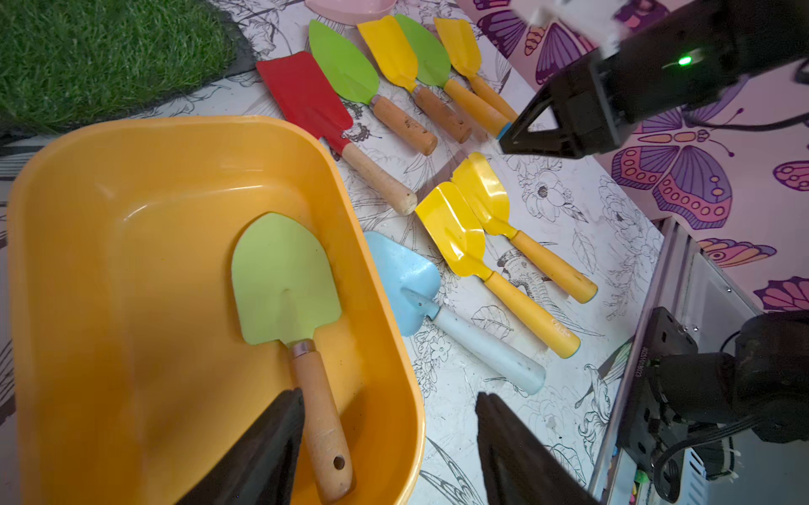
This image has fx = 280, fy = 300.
What horizontal-and-vertical displacement aligns the gripper with the storage box at (175, 125)? Roughly is fine.
Answer:
0.13 m left and 0.07 m up to line up with the storage box at (175, 125).
Where is the blue shovel at (403, 279) left-right relative to the gripper fingers, and how far? Roughly is fine.
Answer:
0.01 m right, approximately.
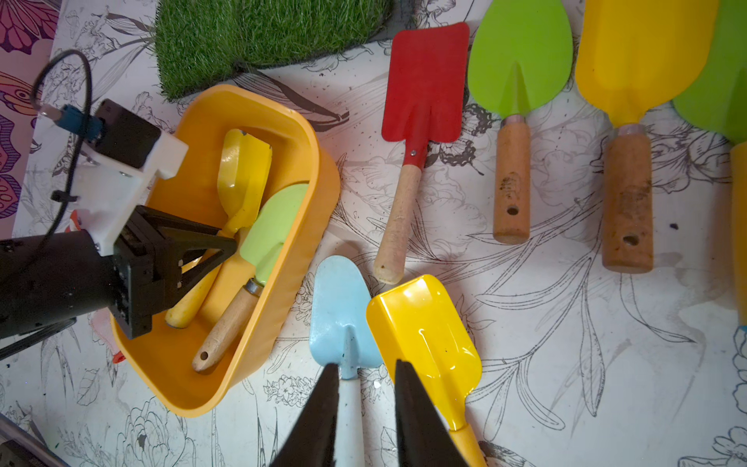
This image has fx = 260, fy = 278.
Where is the storage box at (299, 258) left-right relative to the gripper fingers, and how far? Roughly is fine.
Answer:
0.06 m left, approximately.
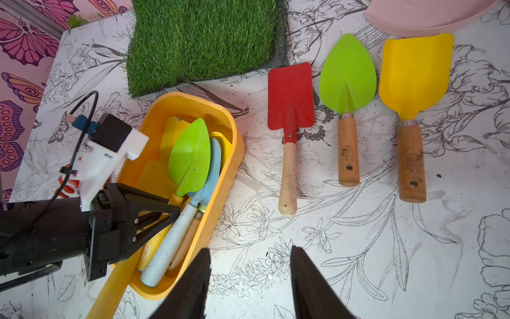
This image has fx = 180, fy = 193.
Where is the red shovel at (290, 96) left-right relative to the gripper fingers, and how far? Roughly is fine.
Answer:
0.06 m right, approximately.
